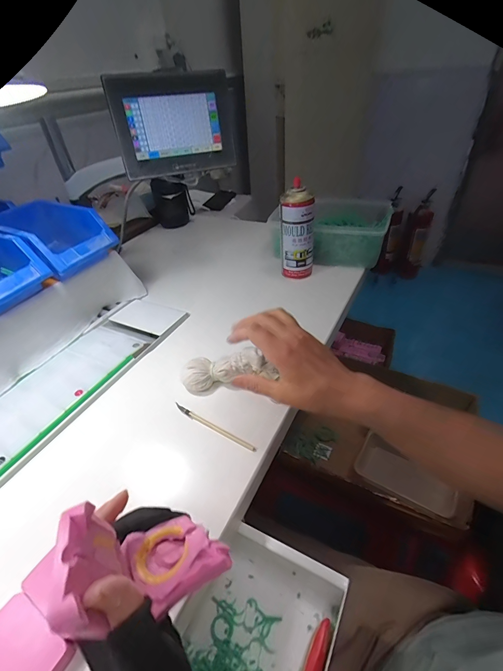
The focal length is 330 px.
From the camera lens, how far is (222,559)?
0.238 meters

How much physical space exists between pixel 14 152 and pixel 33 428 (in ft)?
2.639

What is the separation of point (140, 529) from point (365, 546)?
1.864 feet

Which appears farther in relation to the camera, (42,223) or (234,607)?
(42,223)

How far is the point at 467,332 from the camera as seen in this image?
1.594 m

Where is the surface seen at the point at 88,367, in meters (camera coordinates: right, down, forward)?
(-0.249, 0.049, 0.506)

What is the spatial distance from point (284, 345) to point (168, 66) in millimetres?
1347

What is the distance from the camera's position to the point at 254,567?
15.03 inches

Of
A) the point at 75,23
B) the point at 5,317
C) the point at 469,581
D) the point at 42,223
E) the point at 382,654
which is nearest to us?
the point at 382,654

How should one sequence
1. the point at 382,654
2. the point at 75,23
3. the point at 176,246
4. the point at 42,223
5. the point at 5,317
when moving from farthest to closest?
1. the point at 75,23
2. the point at 176,246
3. the point at 42,223
4. the point at 5,317
5. the point at 382,654

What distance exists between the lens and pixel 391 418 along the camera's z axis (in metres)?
0.316

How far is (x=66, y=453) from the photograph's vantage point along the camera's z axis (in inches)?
24.12

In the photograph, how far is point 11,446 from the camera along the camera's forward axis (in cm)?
40.5

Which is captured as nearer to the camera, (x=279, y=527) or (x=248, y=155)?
(x=279, y=527)

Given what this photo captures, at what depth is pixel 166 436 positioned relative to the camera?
0.681 m

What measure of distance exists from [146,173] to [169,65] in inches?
36.91

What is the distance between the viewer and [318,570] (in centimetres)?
32.9

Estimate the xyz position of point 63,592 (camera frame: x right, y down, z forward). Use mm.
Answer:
(-92, 125, 161)

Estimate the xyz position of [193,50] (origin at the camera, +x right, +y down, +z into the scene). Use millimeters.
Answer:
(-216, -1056, 1222)

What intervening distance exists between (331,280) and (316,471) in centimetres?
41.2

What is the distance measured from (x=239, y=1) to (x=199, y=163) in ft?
4.418

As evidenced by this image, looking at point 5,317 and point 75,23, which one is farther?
point 75,23

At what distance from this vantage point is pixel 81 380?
0.486m
